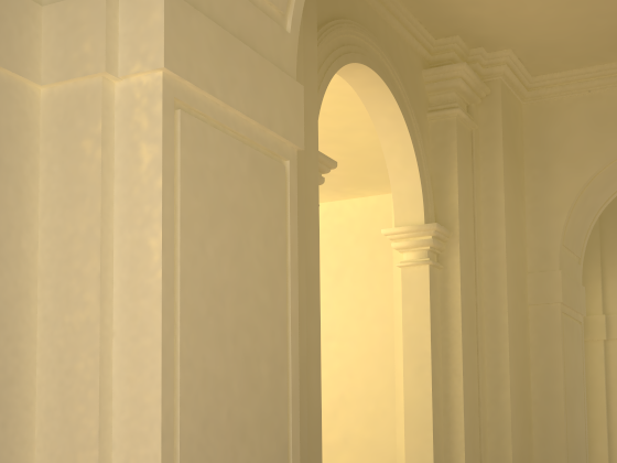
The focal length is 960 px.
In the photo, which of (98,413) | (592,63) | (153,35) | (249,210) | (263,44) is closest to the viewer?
(98,413)

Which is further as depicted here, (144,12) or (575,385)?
(575,385)

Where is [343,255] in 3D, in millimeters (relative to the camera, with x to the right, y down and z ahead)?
(688, 472, 19185)

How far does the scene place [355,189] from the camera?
18.7m

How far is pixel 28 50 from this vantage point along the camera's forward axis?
207 inches

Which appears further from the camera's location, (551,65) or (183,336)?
(551,65)

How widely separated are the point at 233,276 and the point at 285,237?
0.69 metres

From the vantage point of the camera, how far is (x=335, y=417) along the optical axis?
60.9 ft

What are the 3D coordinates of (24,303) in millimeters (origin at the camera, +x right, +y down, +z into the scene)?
(-1432, 373, 5013)

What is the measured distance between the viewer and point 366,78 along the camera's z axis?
1047cm

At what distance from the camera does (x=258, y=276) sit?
5.70m

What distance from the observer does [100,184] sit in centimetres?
504

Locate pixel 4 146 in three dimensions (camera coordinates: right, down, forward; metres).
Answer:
(-1.51, -0.41, 5.06)

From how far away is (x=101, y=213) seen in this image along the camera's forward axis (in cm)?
501

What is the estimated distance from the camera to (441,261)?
11426 millimetres

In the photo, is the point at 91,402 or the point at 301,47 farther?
the point at 301,47

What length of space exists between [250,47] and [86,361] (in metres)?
2.17

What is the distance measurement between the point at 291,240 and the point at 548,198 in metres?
7.46

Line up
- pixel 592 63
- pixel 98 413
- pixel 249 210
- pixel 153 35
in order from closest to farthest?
pixel 98 413, pixel 153 35, pixel 249 210, pixel 592 63

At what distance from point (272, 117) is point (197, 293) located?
1390mm

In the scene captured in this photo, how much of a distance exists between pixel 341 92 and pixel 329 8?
13.9 ft

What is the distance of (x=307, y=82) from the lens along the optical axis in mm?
8293

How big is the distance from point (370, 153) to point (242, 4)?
424 inches
